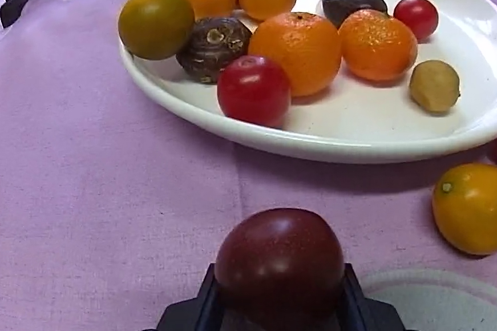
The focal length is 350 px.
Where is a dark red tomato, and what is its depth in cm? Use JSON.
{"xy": [280, 269], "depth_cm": 9.5}
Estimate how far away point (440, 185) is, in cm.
12.4
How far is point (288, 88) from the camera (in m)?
0.143
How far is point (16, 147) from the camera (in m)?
0.171
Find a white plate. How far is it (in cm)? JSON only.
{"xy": [484, 81], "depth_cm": 18.1}
